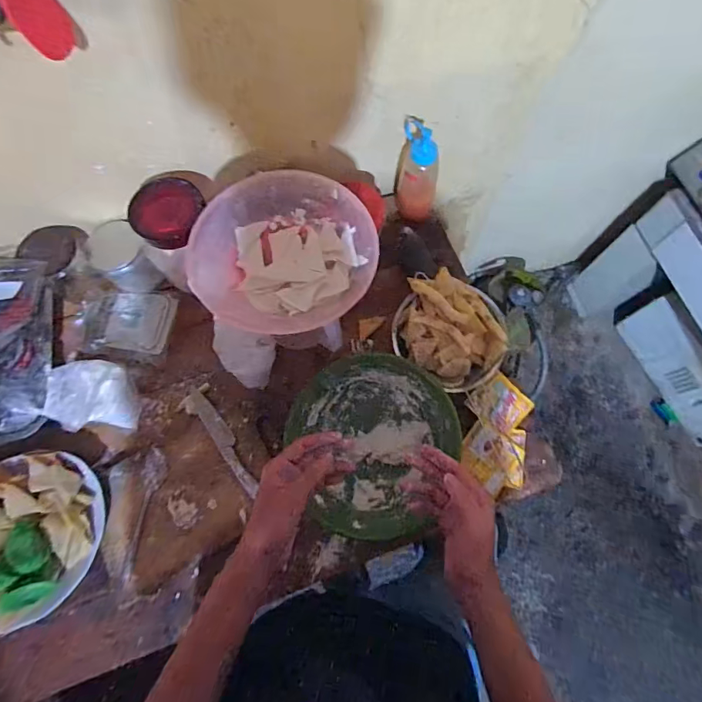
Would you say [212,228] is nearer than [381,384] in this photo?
Yes

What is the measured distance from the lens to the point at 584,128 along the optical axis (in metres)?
1.311

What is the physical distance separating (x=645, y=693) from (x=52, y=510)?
1.488 metres

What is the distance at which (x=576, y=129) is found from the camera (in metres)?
1.328

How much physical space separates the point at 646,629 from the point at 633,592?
3.41 inches

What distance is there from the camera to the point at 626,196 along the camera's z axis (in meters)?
1.307

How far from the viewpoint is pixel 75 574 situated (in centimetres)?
64.8

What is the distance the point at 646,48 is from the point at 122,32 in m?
1.370

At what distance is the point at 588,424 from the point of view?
1.427 meters

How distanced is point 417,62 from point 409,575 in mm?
708

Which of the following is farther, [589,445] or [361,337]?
[589,445]

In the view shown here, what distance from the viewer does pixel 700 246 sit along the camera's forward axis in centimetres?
98.1

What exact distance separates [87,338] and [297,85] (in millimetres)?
501

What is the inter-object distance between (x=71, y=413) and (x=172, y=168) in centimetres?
36.8

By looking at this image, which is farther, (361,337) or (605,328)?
(605,328)

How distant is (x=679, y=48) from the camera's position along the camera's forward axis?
1.031 meters

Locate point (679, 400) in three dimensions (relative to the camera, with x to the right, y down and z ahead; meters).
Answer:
(1.034, 0.141, 1.364)

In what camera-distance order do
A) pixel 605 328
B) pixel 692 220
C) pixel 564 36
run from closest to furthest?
1. pixel 564 36
2. pixel 692 220
3. pixel 605 328

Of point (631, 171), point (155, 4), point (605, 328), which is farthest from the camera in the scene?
point (605, 328)

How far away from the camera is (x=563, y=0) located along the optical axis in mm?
516

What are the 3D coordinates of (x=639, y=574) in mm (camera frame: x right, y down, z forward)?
(832, 619, 1333)

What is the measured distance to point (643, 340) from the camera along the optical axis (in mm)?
1408

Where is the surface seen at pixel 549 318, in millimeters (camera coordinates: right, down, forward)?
(676, -123, 1455)
